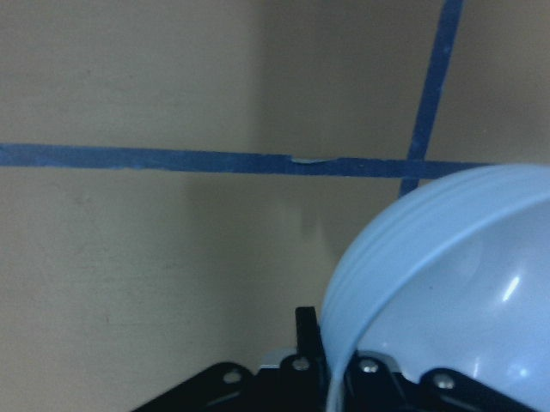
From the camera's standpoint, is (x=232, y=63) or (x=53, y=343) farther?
(x=53, y=343)

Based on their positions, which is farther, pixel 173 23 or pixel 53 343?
pixel 53 343

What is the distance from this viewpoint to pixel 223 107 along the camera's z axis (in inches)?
6.96

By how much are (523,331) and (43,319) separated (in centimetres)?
22.9

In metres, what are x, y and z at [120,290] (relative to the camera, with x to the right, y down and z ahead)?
(-0.080, 0.042, 0.203)

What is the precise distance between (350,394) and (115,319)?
148 millimetres

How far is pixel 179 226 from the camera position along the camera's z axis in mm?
194

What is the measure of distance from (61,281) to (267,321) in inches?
4.27

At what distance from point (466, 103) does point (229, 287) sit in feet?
0.498

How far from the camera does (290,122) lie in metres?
0.184

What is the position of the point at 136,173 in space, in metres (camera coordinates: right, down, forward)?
(-0.064, -0.015, 0.181)

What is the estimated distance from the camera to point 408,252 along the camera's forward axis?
11.7 cm

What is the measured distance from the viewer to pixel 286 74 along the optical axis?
176mm

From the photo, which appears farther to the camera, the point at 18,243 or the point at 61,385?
the point at 61,385

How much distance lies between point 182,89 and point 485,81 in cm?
14.3

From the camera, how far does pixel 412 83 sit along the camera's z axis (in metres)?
0.187

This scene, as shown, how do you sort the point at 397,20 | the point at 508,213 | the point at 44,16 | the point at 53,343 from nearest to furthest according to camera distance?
the point at 508,213 → the point at 44,16 → the point at 397,20 → the point at 53,343

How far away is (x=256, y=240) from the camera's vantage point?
0.670ft

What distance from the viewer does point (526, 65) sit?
0.193 m

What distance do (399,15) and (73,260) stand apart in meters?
0.189

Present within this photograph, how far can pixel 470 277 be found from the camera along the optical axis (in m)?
0.172

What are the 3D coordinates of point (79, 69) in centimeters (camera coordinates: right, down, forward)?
(-8.0, -5.6, 16.2)

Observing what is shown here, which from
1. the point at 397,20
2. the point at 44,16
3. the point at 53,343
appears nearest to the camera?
the point at 44,16
